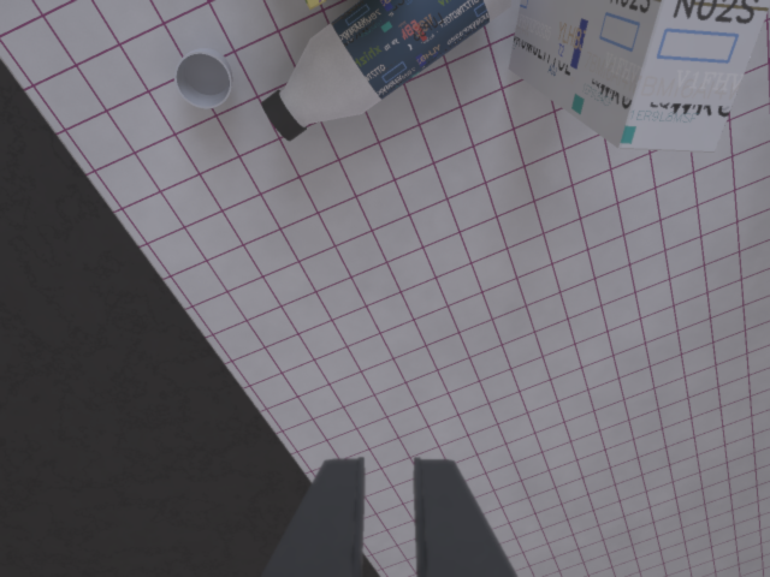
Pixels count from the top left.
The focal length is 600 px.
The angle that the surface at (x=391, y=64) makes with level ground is 16°.
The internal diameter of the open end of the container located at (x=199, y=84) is 3.2 cm.
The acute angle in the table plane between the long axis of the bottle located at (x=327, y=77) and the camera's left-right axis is 34°.
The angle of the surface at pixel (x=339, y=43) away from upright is 47°.
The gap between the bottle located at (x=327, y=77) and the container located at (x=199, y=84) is 2.0 cm.
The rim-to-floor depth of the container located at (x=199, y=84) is 2.1 cm.
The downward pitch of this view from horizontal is 57°.
